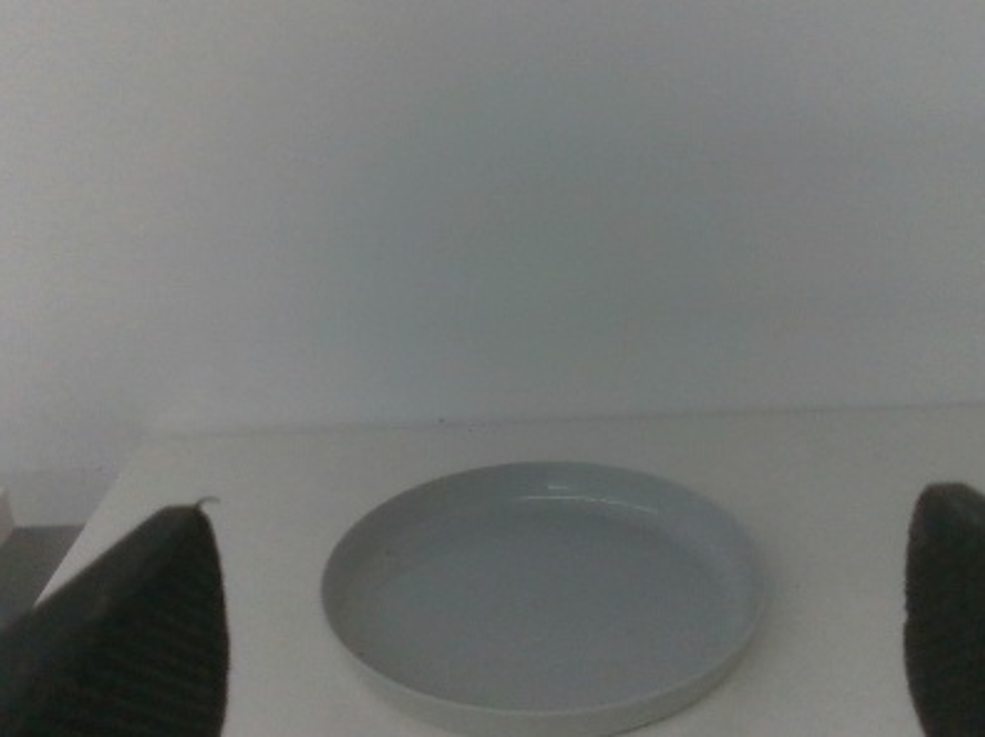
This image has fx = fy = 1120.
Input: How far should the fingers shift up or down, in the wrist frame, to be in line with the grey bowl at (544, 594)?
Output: down by 22.8 cm
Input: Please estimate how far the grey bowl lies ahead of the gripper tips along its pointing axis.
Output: 29.9 cm
